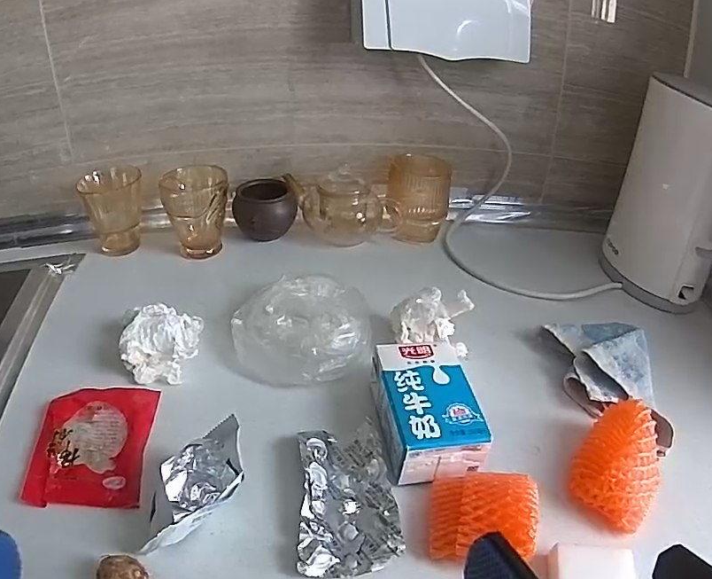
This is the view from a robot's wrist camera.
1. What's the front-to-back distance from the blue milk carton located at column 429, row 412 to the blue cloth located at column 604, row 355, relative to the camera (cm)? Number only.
8.7
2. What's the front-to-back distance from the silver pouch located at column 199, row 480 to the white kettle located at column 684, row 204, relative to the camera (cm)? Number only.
19.6
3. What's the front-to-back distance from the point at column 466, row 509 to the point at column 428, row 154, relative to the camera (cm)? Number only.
33.7
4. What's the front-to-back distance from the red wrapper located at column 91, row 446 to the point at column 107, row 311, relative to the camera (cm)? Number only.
14.8
